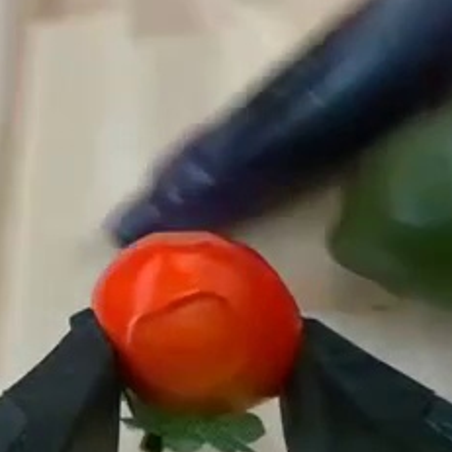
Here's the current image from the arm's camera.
Input: Is the red tomato at column 196, row 306's width under 16mm? (Y/N)
Output: N
Input: Estimate the distance between the camera and the red tomato at column 196, row 306. Roughly is fine.
Output: 89mm
